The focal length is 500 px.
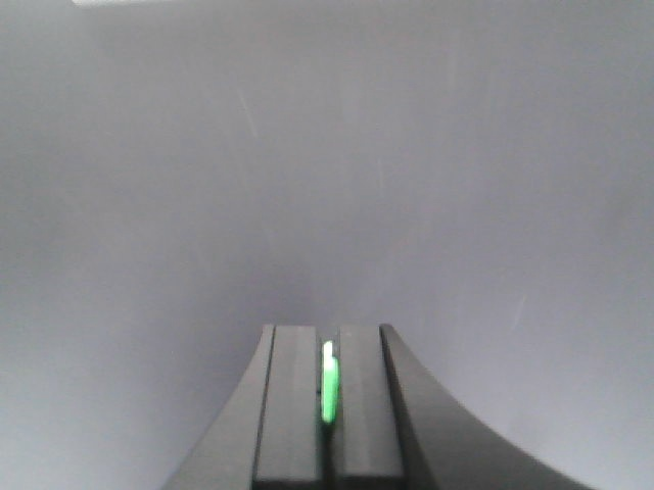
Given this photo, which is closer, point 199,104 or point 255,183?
point 255,183

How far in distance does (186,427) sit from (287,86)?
0.719ft

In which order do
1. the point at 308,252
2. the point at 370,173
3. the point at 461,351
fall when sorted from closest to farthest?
the point at 461,351 < the point at 308,252 < the point at 370,173

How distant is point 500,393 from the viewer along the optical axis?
0.844 feet

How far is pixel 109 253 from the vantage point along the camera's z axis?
27.7cm

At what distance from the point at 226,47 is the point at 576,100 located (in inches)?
9.20

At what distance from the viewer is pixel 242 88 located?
0.336 meters

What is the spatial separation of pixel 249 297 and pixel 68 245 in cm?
10.0

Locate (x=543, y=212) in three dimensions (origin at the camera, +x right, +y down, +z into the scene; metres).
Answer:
(0.125, -0.009, 0.296)

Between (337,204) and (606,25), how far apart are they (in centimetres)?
22.9

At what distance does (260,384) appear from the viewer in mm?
94

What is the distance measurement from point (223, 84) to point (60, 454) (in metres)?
0.238

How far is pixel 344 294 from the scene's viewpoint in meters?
0.286

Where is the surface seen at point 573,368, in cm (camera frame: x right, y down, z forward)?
(12.5, 7.1, 25.9)

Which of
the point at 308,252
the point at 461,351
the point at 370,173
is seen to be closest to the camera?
the point at 461,351

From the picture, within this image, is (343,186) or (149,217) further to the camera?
(343,186)

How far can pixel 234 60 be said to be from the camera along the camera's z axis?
344 millimetres

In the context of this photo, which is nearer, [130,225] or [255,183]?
[130,225]

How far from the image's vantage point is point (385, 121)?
1.123 feet

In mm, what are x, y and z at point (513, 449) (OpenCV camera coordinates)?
(25, 30, 69)

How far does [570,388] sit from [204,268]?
19.9cm

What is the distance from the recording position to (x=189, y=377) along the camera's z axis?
28.0 centimetres

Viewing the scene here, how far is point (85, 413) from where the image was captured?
0.281 m
